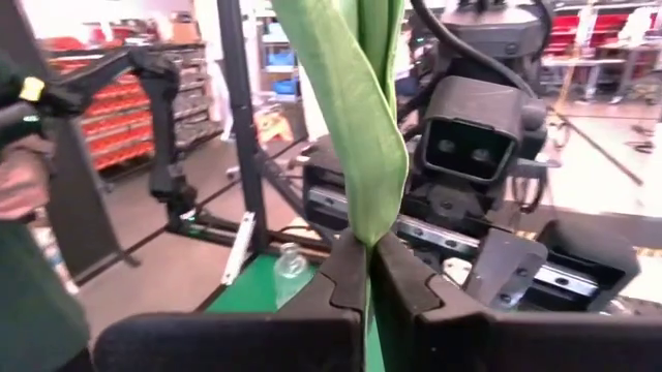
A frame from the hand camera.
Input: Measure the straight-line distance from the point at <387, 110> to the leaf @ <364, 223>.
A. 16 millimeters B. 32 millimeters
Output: B
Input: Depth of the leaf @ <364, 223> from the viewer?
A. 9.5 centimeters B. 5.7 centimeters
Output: A
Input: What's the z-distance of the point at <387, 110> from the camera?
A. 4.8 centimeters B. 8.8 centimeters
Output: B
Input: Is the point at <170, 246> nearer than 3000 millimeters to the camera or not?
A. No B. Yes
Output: B
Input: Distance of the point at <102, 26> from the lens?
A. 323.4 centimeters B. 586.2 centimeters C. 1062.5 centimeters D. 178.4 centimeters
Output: A
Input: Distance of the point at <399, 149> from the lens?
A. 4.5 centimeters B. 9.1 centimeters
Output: B
